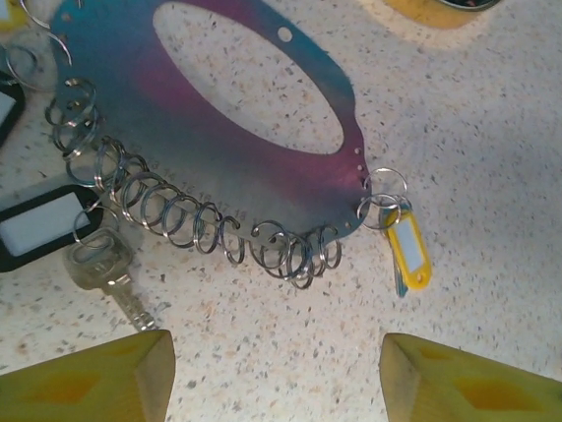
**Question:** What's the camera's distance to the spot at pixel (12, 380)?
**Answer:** roughly 0.066 m

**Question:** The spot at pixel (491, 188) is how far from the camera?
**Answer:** roughly 0.265 m

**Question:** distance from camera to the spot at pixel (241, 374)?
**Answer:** roughly 0.176 m

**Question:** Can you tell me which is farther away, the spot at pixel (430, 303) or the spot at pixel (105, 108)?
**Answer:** the spot at pixel (430, 303)

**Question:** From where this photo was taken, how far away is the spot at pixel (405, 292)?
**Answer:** roughly 0.221 m

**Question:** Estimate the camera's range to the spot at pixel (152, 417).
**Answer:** roughly 0.079 m

